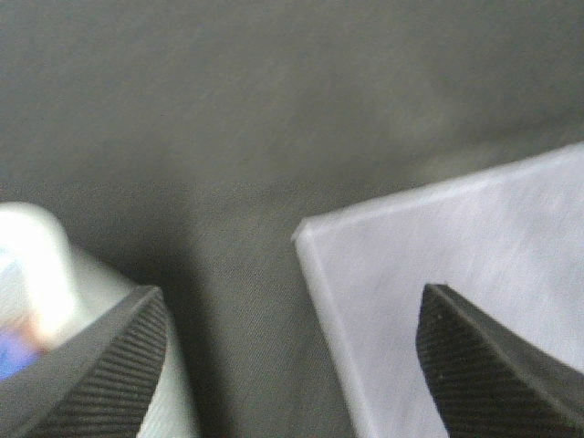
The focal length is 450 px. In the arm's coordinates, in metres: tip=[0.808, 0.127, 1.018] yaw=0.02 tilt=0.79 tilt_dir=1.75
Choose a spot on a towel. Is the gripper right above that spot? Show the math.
Towel: pixel (456, 246)
Spot straight below the gripper: (334, 372)
Gap right in the image ≈ 0.114 m
Gap up in the image ≈ 0.107 m
Image right, in the arm's axes = (cos(yaw), sin(yaw)) = (cos(0.02), sin(0.02)) = (1.000, 0.020)
Image up, in the arm's axes = (-sin(yaw), cos(yaw)) = (-0.020, 1.000)
Move = gap right · image right + gap up · image up = 0.114 · (1.000, 0.020) + 0.107 · (-0.020, 1.000) = (0.112, 0.109) m
New position = tip + move = (0.808, 0.127) + (0.112, 0.109) = (0.920, 0.236) m
Length of the move = √(0.112² + 0.109²) = 0.156 m
Lined up (within 0.02 m)? 0.156 ≥ 0.02, so no
